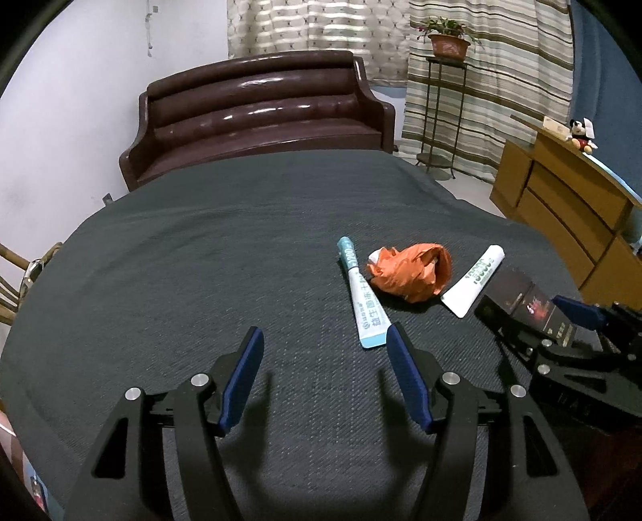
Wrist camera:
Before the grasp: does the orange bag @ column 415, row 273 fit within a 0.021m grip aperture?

nope

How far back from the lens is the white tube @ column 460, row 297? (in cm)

about 16.8cm

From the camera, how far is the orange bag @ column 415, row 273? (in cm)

about 15.6cm

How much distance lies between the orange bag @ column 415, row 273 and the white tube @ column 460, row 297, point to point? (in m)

about 0.049m

